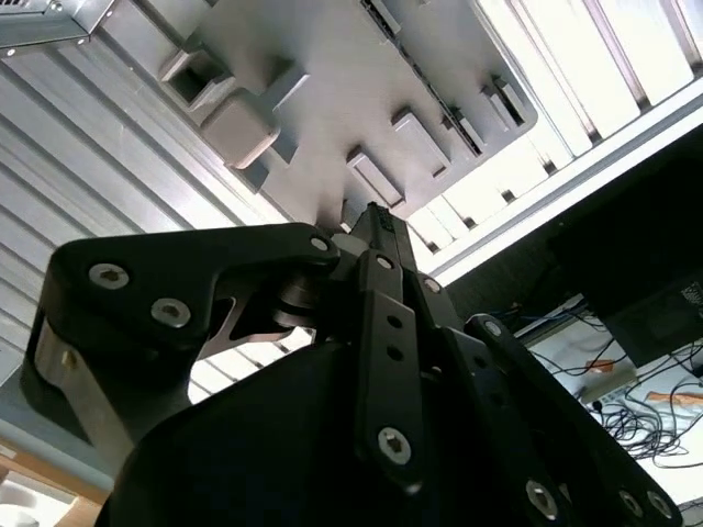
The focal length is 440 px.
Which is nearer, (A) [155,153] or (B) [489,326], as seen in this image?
(B) [489,326]

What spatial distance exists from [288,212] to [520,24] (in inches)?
9.03

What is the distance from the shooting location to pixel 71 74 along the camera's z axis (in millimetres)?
335

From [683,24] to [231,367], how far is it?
50.9 centimetres

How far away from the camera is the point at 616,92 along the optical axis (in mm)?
327

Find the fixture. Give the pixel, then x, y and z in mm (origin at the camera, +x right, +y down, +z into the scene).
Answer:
(330, 99), at (-15, -122, 331)

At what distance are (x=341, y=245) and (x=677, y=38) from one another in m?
0.329

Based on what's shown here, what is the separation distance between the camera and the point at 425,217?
1.279 feet

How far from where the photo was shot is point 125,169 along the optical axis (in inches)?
14.77

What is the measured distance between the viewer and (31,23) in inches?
10.39

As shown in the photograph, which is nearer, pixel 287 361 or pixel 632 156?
pixel 287 361

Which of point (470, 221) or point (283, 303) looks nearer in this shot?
point (283, 303)

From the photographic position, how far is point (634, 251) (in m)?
1.084

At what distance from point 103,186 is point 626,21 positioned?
0.433 m

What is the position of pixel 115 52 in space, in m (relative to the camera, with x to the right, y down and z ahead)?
(-0.178, -0.158, 0.326)

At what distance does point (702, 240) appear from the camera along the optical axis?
97.9 cm

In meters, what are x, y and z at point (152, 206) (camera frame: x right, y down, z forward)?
(-0.180, -0.048, 0.394)

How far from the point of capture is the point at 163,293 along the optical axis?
0.080 metres
